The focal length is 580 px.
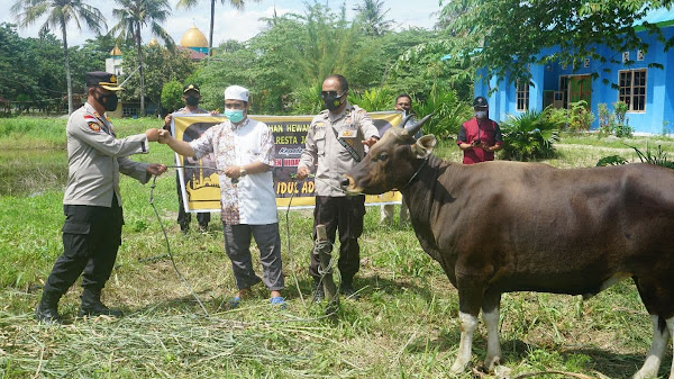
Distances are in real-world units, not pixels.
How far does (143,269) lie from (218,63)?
79.5 ft

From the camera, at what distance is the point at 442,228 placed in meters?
4.20

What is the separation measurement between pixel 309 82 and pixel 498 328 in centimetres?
1924

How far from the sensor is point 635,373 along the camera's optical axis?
4042 millimetres

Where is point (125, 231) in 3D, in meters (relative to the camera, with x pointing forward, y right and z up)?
(8.32, -3.03, -0.59)

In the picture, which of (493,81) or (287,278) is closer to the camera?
(287,278)

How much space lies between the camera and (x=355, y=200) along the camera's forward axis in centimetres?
554

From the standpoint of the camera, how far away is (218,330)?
15.0 ft

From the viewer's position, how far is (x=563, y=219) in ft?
12.6

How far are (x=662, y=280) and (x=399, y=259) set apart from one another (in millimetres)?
3079

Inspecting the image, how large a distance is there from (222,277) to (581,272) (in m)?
3.77

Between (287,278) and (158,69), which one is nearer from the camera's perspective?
(287,278)

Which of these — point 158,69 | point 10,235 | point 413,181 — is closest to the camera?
point 413,181

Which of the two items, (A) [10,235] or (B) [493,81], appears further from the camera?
(B) [493,81]

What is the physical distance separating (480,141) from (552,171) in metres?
3.56

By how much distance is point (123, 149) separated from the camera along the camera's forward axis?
15.9 ft

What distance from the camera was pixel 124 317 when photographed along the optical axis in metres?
4.91

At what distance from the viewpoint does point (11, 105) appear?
47213 millimetres

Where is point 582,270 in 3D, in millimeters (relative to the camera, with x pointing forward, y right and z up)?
(3857, 1630, -537)

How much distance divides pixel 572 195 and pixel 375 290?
2.43 meters

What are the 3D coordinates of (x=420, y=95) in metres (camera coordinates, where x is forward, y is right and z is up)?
(25.83, 3.73, 4.21)

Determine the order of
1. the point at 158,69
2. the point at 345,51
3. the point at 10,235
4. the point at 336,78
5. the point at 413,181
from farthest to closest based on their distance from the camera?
the point at 158,69 > the point at 345,51 > the point at 10,235 > the point at 336,78 > the point at 413,181

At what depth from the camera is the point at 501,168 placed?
417 cm
